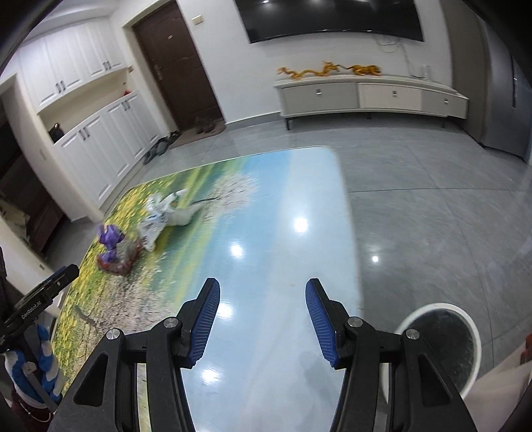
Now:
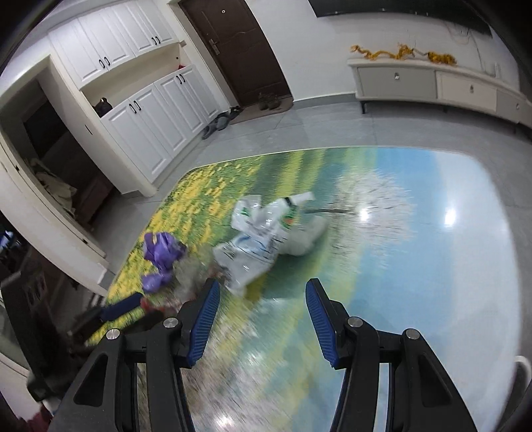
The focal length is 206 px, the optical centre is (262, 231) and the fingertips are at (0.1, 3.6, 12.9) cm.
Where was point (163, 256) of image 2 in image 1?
[111, 237]
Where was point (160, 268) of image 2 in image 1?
[109, 247]
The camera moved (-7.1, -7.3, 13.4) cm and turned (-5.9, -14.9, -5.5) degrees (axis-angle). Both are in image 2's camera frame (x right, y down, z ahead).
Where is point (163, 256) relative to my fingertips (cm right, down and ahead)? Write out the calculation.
Match in image 1: (111, 237)
Lens distortion: too large to triangulate
Depth ≈ 22.3 cm
Right of the camera ≈ -11.7 cm
Down from the camera ≈ 2.9 cm
From the fingertips = (right, down, depth) - fingertips = (-11.7, 2.9, 22.3) - (0.1, 3.6, 12.9) = (-11.8, -0.7, 9.4) cm
Is that point where the fingertips would close? no
